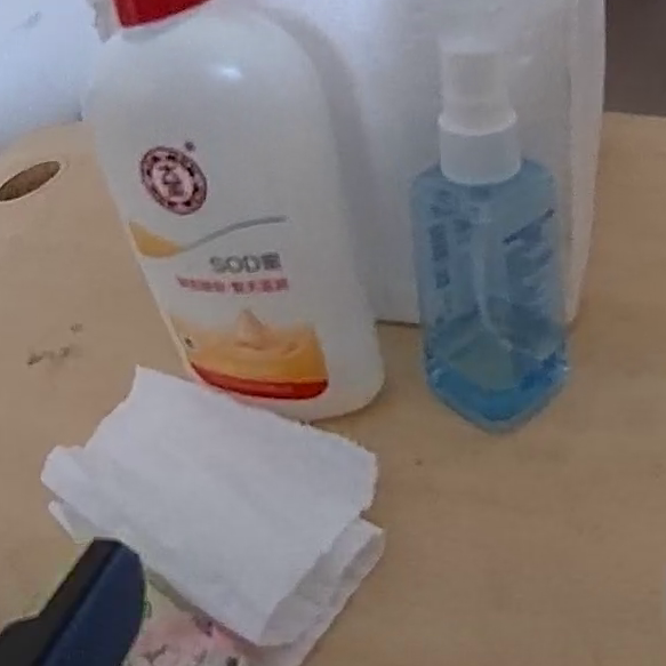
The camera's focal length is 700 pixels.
Q: Is the blue spray bottle at (483,213) small enough across to fit a 3cm opening? Write 1 for yes and 0 for no.
A: 0
